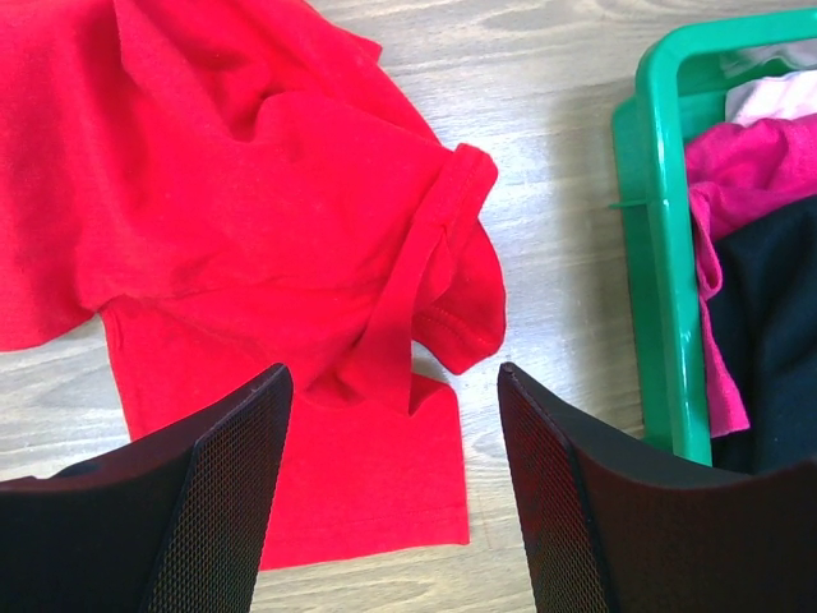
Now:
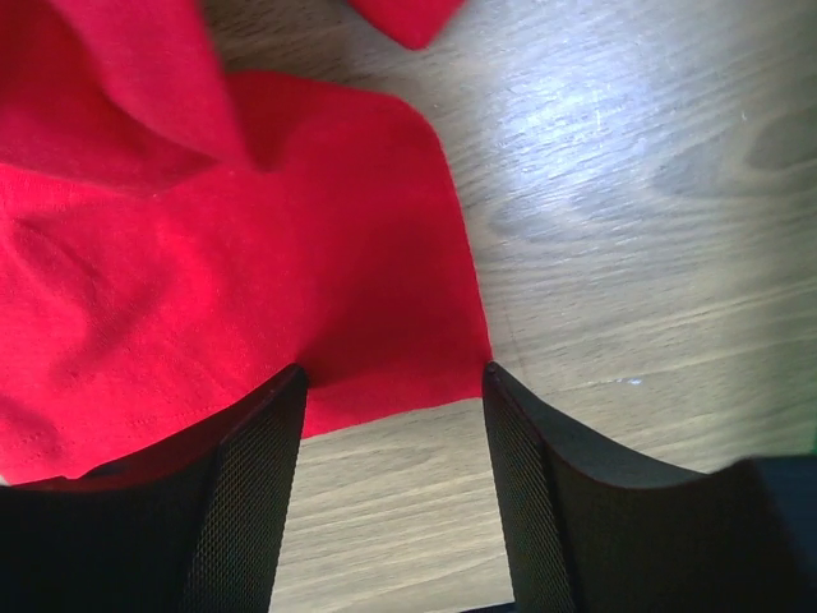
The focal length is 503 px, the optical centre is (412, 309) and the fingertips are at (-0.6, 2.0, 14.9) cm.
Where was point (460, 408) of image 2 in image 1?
[448, 552]
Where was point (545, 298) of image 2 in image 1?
[499, 488]
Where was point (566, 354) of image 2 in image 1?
[509, 523]
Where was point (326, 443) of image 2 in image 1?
[362, 572]
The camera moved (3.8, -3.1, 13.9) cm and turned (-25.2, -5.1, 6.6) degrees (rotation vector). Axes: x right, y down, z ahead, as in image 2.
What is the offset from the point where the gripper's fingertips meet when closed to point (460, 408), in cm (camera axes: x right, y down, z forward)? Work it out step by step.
Match in image 1: (448, 552)
Lens distortion: small
Corrected for the turn = (448, 552) rotated by (25.2, 5.1, -6.6) degrees = (501, 308)
Disparity in y = 308 - 408 = -100 px
Pixels from centre = 308 - 309 = -1 px
Depth = (focal length * move down - pixels from centre * move ahead) / disparity = (503 * (-3.1) - (-1) * 13.9) / (-100) = (-1559.3 - (-13.9)) / (-100) = -1545.4 / (-100) = 15.5 cm
Right of the camera = (x - centre x) * depth / focal length = (460 - 412) * 15.5 / 503 = 1.5 cm
Down from the camera = (y - centre y) * depth / focal length = (408 - 309) * 15.5 / 503 = 3.1 cm
Offset = (right, down, depth) - fingertips = (1.5, 3.1, 15.5) - (-0.6, 2.0, 14.9) = (2.1, 1.1, 0.6) cm
Between the fingers? maybe
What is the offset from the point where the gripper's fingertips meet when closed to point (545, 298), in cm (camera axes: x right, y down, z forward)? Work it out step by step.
Match in image 1: (499, 488)
Lens distortion: small
Corrected for the turn = (499, 488) rotated by (25.2, 5.1, -6.6) degrees = (548, 248)
Disparity in y = 248 - 298 = -50 px
Pixels from centre = 248 - 309 = -61 px
Depth = (focal length * move down - pixels from centre * move ahead) / disparity = (503 * (-3.1) - (-61) * 13.9) / (-50) = (-1559.3 - (-847.9)) / (-50) = -711.4 / (-50) = 14.2 cm
Right of the camera = (x - centre x) * depth / focal length = (545 - 412) * 14.2 / 503 = 3.8 cm
Down from the camera = (y - centre y) * depth / focal length = (298 - 309) * 14.2 / 503 = -0.3 cm
Offset = (right, down, depth) - fingertips = (3.8, -0.3, 14.2) - (-0.6, 2.0, 14.9) = (4.4, -2.3, -0.7) cm
Between the fingers? no
